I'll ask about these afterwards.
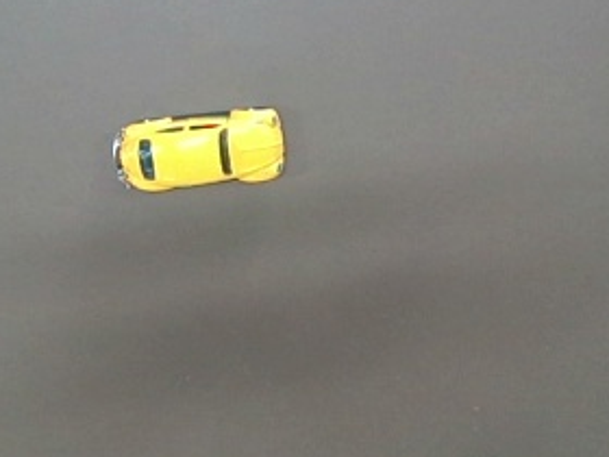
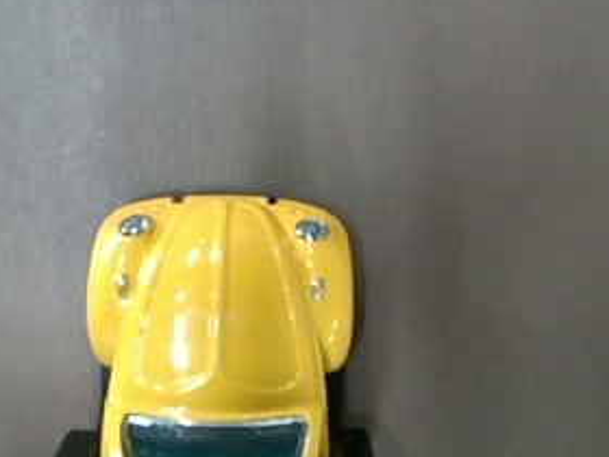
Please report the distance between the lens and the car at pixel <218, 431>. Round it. 0.13 m
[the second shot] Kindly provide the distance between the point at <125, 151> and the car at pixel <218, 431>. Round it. 0.05 m
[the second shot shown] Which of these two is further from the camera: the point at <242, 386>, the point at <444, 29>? the point at <444, 29>
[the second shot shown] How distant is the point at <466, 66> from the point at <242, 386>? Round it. 0.07 m
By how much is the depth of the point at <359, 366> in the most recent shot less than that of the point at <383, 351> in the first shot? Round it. 0.44 m
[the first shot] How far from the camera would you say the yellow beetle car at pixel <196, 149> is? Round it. 0.52 m
